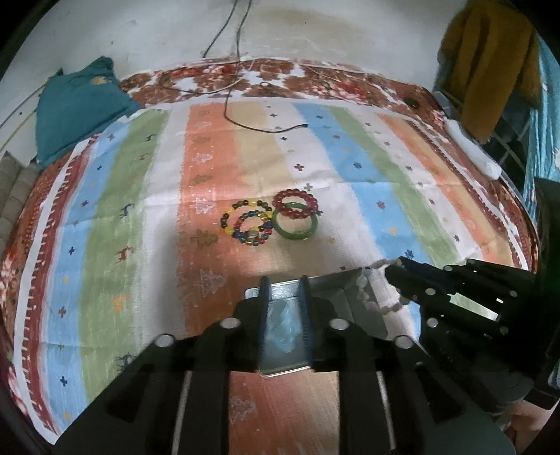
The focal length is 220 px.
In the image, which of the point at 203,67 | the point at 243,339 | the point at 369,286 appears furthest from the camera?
the point at 203,67

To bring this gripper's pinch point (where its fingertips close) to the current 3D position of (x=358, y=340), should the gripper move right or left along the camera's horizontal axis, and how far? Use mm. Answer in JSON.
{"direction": "right", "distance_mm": 26}

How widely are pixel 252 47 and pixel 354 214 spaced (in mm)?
868

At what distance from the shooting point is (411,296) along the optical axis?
12.7 centimetres

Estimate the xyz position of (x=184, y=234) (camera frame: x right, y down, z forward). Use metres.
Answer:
(-0.146, 0.005, 0.297)

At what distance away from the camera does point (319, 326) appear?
75 millimetres

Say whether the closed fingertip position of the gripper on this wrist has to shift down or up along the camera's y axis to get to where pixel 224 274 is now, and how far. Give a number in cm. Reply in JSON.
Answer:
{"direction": "down", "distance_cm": 2.3}

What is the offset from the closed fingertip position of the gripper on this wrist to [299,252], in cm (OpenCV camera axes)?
(2.4, -0.4, 18.5)

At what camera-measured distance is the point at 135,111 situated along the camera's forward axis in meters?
0.484

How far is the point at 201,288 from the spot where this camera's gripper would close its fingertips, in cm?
16.6

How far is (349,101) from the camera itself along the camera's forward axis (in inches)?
27.79

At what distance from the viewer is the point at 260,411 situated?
17.8 centimetres

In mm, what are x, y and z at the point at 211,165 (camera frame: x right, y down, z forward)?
(-140, -127, 389)

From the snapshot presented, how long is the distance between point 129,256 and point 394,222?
46.4cm

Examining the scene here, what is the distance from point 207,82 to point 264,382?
85.6 centimetres

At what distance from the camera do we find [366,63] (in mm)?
798

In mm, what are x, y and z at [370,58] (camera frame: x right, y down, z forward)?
(444, -887, 772)

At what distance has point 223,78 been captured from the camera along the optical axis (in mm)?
637

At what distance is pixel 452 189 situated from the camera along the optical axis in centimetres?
50.3

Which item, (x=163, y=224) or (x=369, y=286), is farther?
(x=163, y=224)

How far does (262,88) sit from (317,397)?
842 millimetres

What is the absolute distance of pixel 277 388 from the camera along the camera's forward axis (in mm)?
200

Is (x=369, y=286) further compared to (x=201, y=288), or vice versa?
(x=201, y=288)

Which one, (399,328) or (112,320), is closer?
(112,320)

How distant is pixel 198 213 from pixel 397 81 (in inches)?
49.46

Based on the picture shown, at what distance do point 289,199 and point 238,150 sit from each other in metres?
0.169

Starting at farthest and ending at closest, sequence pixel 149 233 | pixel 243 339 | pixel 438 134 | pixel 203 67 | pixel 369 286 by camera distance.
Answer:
pixel 438 134
pixel 203 67
pixel 149 233
pixel 369 286
pixel 243 339
